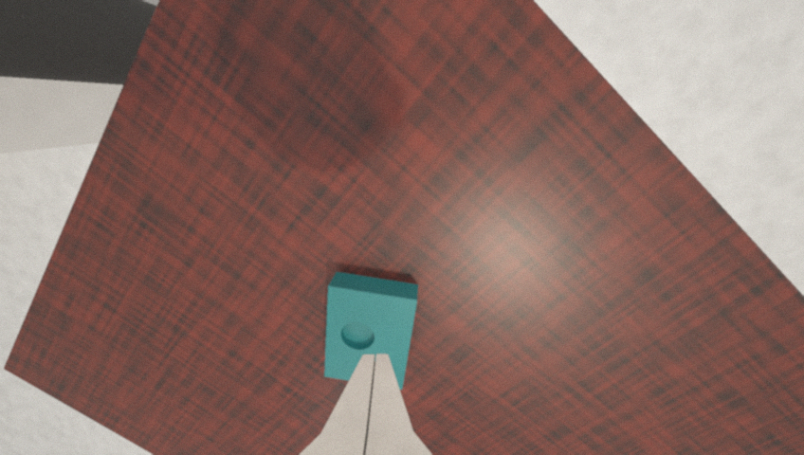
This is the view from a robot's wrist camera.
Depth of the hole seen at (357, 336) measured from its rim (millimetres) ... 6 millimeters
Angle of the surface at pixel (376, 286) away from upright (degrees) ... 0°
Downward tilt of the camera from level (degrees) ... 68°
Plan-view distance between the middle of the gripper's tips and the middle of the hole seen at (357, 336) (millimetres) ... 74 millimeters
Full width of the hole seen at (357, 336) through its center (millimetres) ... 25 millimeters
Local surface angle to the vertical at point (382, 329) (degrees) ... 90°
